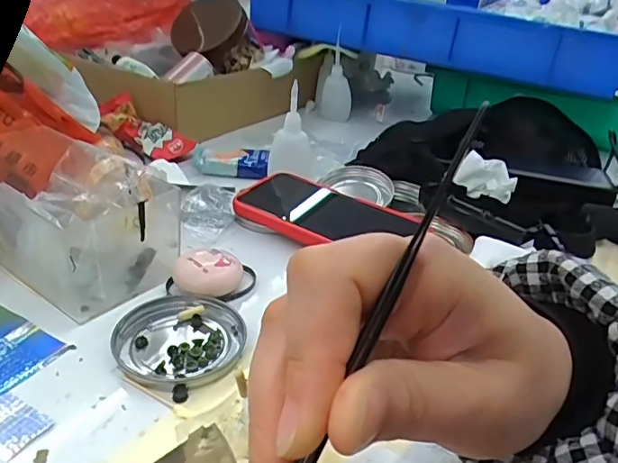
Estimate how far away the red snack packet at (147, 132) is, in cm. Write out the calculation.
Opposite edges: (103, 102), (182, 159)
Actual size ≈ 11.1 cm
Apparent size = sqrt((182 - 103)^2 + (159 - 102)^2) = 97 px
Focal length ≈ 520 px
Depth = focal length * actual size / apparent size = 520 * 11.1 / 97 = 59.5 cm
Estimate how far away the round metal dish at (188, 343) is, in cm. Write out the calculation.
Opposite edges: (109, 343), (245, 343)
Actual size ≈ 8.5 cm
Apparent size = 245 - 109 = 136 px
Depth = focal length * actual size / apparent size = 520 * 8.5 / 136 = 32.5 cm
